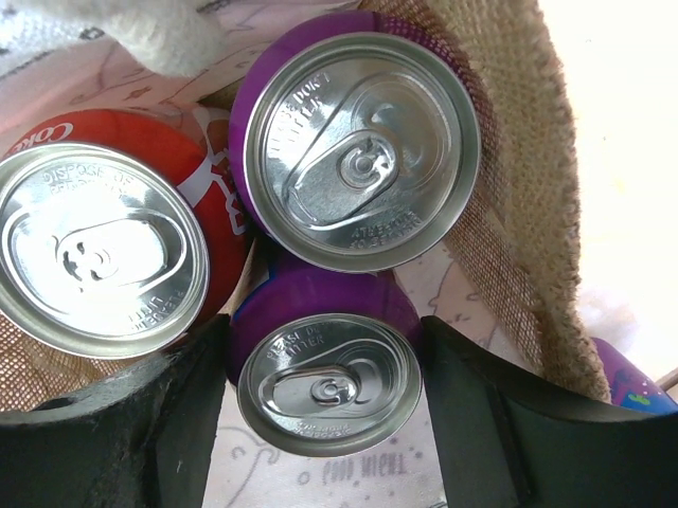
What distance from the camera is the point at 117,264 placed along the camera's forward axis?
0.322 ft

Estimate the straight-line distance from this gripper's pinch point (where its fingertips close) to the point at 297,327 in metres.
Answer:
0.04

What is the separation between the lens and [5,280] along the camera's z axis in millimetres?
96

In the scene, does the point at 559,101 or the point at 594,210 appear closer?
the point at 559,101

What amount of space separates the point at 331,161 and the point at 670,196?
237 millimetres

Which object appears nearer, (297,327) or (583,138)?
(297,327)

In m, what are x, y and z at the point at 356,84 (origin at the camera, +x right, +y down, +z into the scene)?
(0.004, -0.037, 0.088)

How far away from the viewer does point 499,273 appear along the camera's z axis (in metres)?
0.14

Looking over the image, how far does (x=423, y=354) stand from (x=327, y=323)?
0.03m

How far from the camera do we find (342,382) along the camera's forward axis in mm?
120

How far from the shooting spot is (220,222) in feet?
0.34

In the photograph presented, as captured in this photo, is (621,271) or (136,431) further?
(621,271)

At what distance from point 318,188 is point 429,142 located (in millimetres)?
28

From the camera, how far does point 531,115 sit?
7.5cm

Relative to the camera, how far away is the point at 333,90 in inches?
3.50

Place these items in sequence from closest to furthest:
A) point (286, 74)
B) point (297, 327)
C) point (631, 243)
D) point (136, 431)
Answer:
point (136, 431)
point (286, 74)
point (297, 327)
point (631, 243)

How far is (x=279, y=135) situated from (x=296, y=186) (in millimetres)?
12

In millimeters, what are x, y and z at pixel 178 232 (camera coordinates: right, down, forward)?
(-37, -6, 96)

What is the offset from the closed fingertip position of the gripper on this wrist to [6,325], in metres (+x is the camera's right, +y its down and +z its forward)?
(-0.128, 0.007, 0.014)

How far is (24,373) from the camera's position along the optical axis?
163 millimetres

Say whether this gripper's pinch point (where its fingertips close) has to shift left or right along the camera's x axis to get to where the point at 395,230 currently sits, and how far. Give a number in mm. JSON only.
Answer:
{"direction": "right", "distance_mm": 18}

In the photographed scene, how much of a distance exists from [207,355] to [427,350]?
0.200ft

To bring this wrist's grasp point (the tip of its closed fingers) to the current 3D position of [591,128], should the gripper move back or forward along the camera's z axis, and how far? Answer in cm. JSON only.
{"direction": "forward", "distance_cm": 6.5}

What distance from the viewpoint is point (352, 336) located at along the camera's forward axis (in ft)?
0.38

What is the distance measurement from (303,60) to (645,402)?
236 mm

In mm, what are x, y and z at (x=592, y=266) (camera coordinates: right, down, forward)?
(154, 5, 250)

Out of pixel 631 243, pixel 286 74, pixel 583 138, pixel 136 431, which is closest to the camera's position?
pixel 136 431
